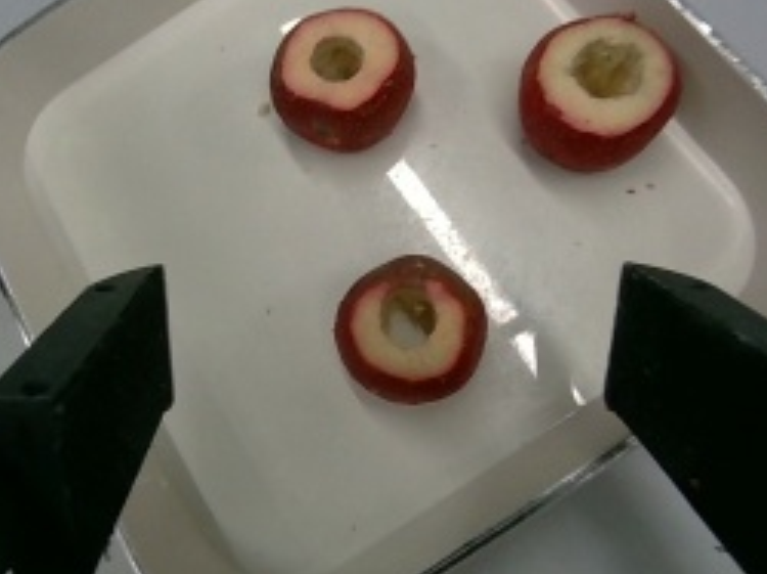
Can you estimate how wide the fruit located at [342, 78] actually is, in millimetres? 30
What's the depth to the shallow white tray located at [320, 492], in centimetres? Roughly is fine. 14
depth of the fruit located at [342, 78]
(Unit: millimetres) 144
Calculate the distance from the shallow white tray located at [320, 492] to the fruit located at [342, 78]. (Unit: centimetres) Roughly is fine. 9
